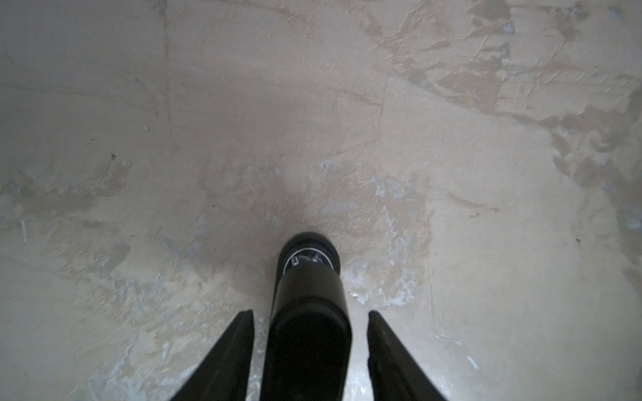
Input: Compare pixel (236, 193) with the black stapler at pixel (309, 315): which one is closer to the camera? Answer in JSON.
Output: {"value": "black stapler at pixel (309, 315)"}
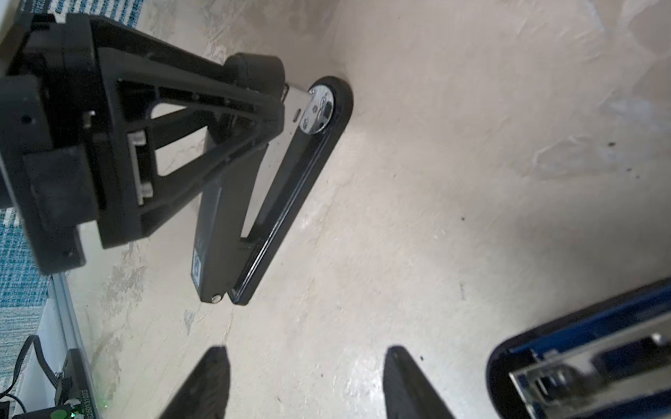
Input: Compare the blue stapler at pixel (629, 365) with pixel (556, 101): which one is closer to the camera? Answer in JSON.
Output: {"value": "blue stapler at pixel (629, 365)"}
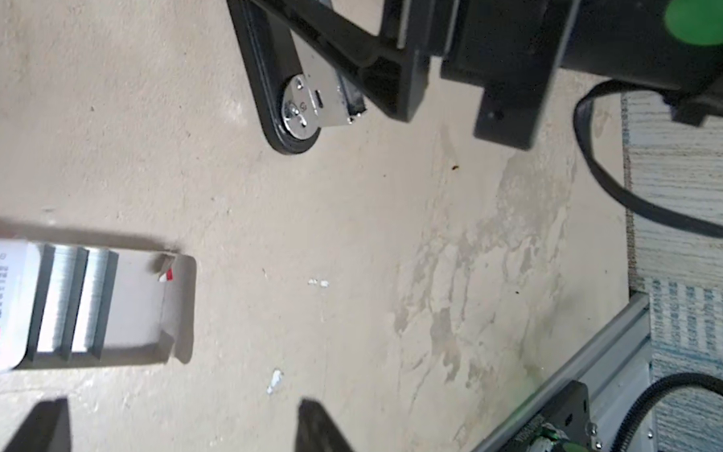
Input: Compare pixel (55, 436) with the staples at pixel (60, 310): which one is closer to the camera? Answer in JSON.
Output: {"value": "pixel (55, 436)"}
